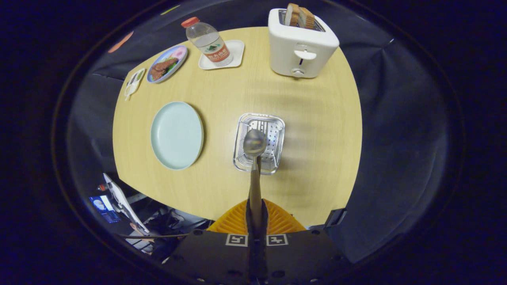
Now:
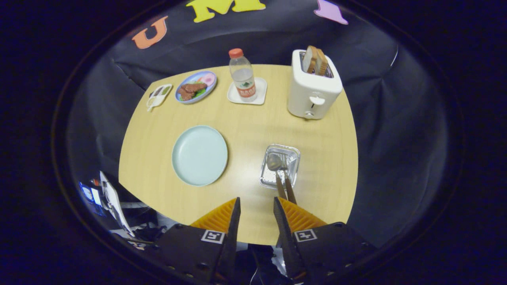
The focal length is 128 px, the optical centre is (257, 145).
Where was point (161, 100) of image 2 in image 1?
[136, 86]
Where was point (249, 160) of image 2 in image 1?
[228, 130]
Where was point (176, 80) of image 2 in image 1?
[148, 63]
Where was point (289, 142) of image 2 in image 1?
[275, 105]
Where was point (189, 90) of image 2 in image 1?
[159, 69]
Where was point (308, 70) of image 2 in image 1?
[290, 24]
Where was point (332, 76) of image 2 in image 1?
[322, 30]
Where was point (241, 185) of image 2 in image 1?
[225, 162]
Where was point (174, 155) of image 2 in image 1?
[153, 140]
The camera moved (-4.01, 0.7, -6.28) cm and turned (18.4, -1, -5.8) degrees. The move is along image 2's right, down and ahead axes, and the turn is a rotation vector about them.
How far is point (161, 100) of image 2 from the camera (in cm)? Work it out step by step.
Match in image 1: (136, 86)
Lens distortion: too large to triangulate
Estimated depth ≈ 45.3 cm
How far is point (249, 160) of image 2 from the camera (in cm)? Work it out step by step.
Match in image 1: (228, 130)
Lens distortion: small
Without the rotation = (228, 130) rotated by (-18.4, 1, 5.8) degrees = (230, 169)
Shift in x = 230 − 249 = -19 px
Pixels from centre = 230 − 257 = -27 px
Depth = (focal length × move right − pixels from centre × move ahead) ÷ shift = (128 × (-4.01) − (-27) × (-6.28)) ÷ (-19) = (-513.28 − 169.56) ÷ (-19) = -682.84 ÷ (-19) = 35.9 cm
